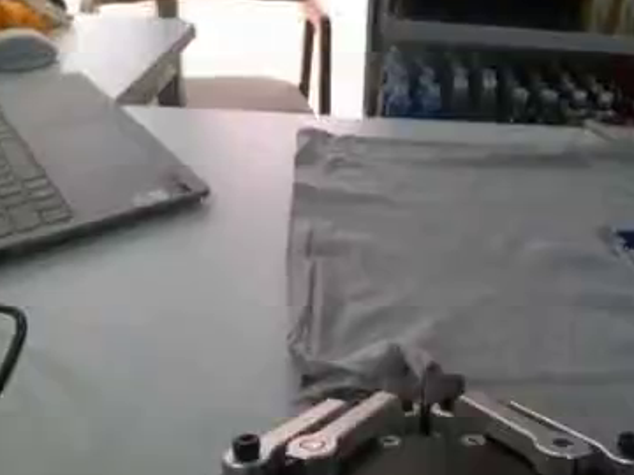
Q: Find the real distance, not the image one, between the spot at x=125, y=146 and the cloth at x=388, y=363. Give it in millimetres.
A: 346 mm.
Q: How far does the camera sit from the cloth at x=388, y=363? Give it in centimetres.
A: 33 cm.
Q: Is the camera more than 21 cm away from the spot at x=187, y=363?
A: Yes.
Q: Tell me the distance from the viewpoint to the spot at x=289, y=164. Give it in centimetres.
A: 56 cm.
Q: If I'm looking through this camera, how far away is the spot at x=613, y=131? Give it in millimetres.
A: 638 mm.
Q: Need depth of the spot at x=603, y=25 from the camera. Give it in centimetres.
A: 126 cm.
